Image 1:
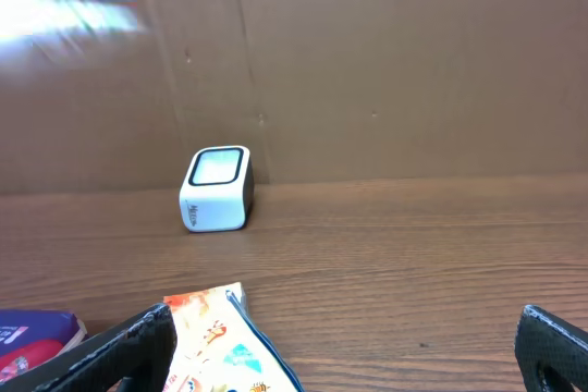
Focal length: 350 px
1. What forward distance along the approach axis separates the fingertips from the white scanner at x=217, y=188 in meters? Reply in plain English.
0.373 metres.
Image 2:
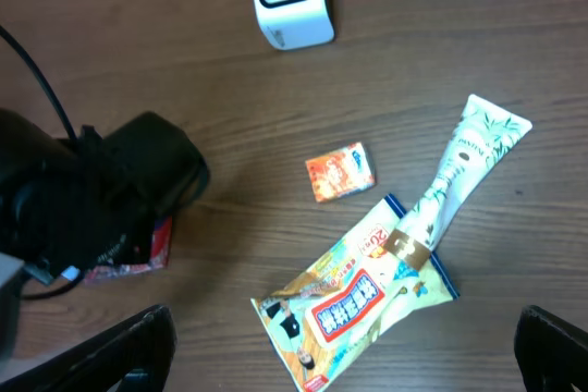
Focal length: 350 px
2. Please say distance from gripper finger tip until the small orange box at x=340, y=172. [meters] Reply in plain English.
About 0.331 metres from the small orange box at x=340, y=172.
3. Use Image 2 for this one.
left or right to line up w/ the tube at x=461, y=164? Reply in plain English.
Right!
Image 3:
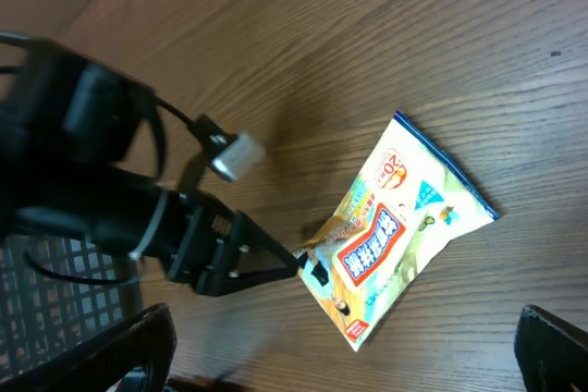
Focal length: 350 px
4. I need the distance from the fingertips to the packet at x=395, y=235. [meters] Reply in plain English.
0.259 metres, roughly.
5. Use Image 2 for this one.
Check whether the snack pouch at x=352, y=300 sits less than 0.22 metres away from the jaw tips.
Nope
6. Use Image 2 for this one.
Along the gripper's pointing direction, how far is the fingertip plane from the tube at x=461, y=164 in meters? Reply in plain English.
Around 0.281 metres to go.
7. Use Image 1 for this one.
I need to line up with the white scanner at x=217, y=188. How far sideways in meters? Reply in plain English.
My estimate is 0.176 metres to the left.
